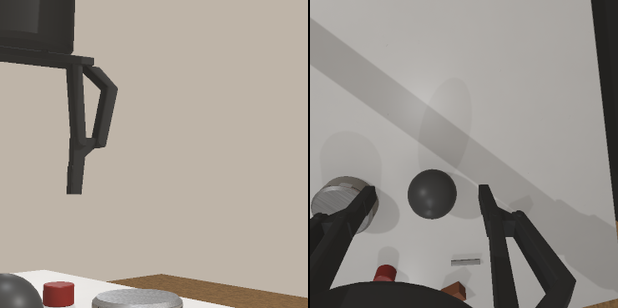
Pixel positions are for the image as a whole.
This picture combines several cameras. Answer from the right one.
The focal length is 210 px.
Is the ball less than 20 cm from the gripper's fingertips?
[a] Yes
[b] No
a
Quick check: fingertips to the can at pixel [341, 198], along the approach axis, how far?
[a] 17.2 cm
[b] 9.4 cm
b
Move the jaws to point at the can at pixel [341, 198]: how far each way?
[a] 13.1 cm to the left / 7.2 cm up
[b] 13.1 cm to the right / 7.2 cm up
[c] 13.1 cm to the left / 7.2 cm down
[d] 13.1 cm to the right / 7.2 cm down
c
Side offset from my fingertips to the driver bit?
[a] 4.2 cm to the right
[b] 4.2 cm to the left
a
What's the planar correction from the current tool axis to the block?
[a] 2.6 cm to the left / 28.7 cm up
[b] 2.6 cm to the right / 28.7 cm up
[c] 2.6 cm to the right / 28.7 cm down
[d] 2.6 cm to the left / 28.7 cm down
c
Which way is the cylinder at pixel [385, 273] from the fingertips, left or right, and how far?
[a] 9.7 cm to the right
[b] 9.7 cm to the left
b
